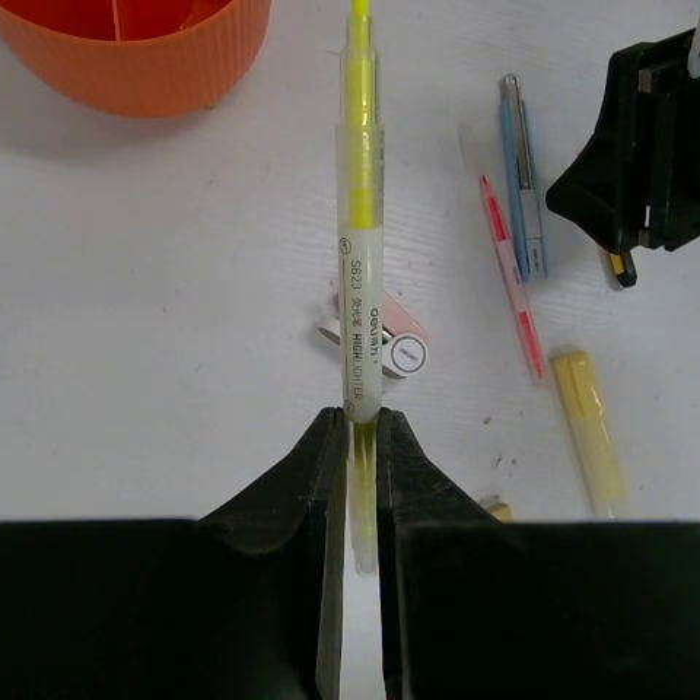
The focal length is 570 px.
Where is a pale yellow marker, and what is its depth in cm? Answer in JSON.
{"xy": [589, 429], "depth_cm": 37.5}
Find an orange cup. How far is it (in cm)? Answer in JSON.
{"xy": [139, 50], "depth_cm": 24.6}
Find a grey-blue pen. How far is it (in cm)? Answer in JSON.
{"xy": [519, 175], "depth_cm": 37.6}
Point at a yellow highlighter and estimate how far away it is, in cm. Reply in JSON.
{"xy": [359, 248], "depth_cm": 12.6}
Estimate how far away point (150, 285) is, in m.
0.326
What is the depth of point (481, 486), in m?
0.365
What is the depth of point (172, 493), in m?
0.322
